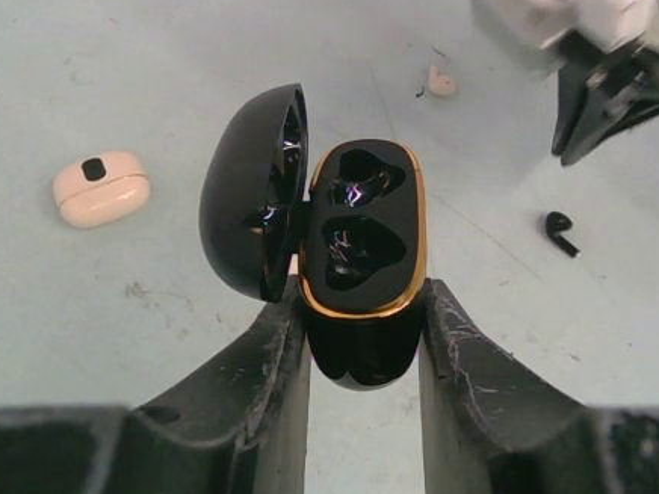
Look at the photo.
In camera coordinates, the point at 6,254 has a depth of 395 millimeters.
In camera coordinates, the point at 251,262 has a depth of 107 millimeters.
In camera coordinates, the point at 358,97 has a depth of 463 millimeters.
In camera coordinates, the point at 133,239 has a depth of 400 millimeters.
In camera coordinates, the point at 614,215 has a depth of 415 millimeters.
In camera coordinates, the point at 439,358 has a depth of 101 millimeters.
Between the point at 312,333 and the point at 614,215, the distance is 356 millimeters.
